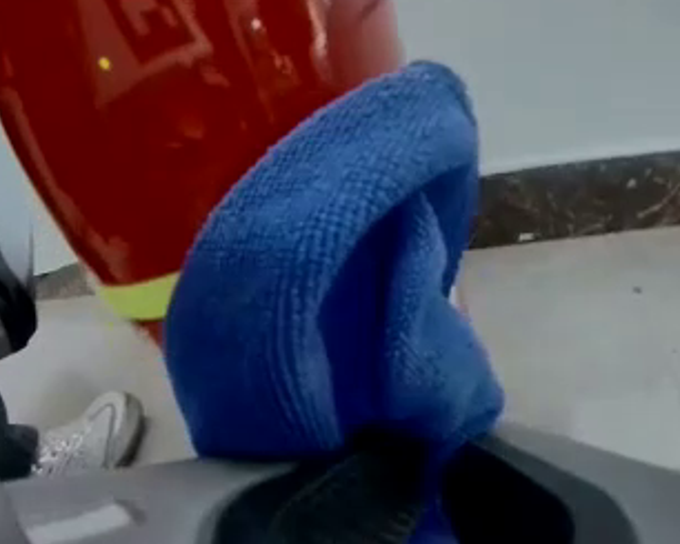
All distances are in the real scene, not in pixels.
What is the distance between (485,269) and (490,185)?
9.2 centimetres

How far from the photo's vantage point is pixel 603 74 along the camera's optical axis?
0.21 metres

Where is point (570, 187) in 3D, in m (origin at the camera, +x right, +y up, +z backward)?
(0.234, 0.088, -0.283)

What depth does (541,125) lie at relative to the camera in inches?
10.51

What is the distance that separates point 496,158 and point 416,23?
157 mm

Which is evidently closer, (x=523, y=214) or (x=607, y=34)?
(x=607, y=34)

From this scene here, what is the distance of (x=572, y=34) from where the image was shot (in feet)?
0.68

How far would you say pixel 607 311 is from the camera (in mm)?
220

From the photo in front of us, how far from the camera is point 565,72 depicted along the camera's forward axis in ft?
0.75

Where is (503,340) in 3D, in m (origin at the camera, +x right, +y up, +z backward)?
(0.133, -0.060, -0.252)

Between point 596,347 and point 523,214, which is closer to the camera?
point 596,347

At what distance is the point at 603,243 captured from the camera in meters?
0.28

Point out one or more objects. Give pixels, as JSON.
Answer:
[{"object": "blue cloth", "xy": [332, 274]}]

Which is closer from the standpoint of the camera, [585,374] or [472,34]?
[585,374]

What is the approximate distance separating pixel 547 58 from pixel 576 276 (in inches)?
8.38

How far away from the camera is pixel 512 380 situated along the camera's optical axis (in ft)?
0.72

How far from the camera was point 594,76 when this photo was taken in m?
0.22

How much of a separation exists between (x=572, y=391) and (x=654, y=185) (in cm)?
24.5
